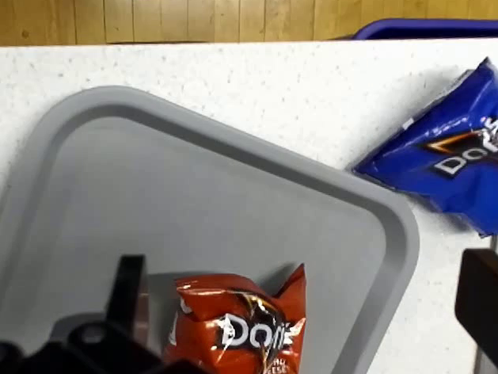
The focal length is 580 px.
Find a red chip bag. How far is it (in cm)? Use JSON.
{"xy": [237, 333], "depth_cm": 37.1}
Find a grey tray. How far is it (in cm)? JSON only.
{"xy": [142, 179], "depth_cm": 38.7}
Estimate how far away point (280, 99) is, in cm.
40.1
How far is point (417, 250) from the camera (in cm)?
44.7
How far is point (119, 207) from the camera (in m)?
0.388
